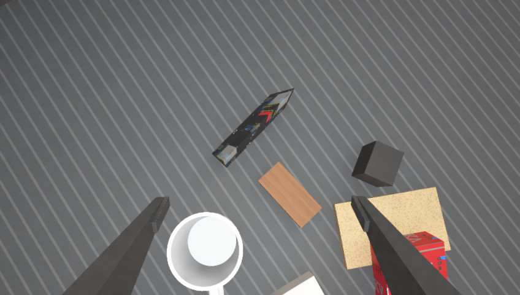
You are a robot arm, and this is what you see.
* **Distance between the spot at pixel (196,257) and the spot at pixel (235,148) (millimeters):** 145
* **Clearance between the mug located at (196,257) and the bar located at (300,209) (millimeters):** 55
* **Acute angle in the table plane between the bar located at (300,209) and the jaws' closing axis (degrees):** 47
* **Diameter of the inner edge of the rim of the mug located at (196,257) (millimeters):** 66
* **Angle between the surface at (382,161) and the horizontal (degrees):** 0
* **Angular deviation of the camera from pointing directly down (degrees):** 10
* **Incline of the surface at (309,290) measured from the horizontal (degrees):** 0
